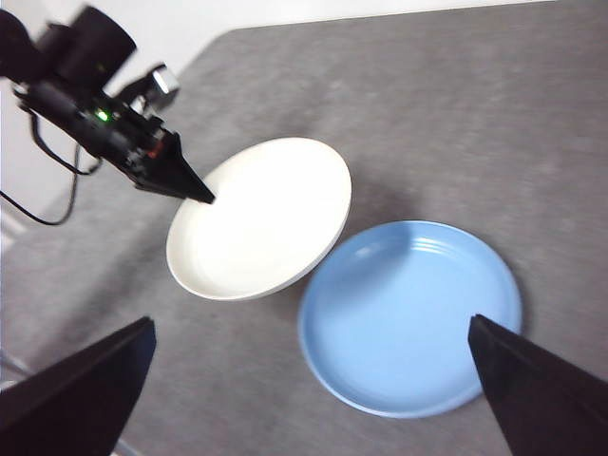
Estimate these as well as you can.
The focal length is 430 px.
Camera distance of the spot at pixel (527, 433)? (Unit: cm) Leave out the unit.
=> 9.5
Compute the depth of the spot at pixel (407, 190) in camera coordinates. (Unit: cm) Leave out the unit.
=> 51.5
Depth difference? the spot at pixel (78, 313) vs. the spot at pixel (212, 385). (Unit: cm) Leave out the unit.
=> 13.5
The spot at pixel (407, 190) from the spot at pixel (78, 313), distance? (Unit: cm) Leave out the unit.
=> 46.1
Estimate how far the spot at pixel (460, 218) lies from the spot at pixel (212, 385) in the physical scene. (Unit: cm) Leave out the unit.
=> 31.5
